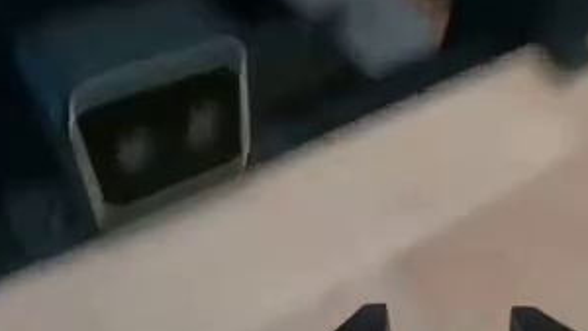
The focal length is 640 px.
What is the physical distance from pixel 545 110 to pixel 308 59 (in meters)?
0.090

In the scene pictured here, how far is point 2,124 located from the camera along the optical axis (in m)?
0.197

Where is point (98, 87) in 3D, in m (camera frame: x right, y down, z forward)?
(-0.041, -0.016, 0.146)

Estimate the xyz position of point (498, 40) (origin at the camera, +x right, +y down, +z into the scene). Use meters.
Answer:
(0.078, -0.048, 0.240)

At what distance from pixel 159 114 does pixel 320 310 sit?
64 mm

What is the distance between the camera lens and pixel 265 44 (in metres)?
0.184

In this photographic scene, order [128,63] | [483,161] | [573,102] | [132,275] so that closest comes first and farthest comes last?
[128,63] → [132,275] → [483,161] → [573,102]

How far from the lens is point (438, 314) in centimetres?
16.9

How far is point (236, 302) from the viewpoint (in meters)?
0.169

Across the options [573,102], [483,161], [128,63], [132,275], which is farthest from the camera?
[573,102]

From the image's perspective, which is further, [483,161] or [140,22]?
[483,161]

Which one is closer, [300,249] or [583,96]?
[300,249]

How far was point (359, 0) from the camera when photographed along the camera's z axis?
24.5 cm

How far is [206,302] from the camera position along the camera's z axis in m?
0.169

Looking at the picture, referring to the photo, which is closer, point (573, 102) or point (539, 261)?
point (539, 261)

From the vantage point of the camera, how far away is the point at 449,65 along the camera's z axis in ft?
0.752

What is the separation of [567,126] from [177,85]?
138 mm

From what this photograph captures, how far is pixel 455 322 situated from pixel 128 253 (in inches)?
3.54

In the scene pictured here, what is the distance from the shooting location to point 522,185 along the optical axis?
19.9 cm

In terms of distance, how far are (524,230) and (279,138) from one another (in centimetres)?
8.1

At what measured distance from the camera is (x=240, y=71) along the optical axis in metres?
0.161

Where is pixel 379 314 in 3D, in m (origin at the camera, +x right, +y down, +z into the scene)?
(0.014, 0.024, 0.100)

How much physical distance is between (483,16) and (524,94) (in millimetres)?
40
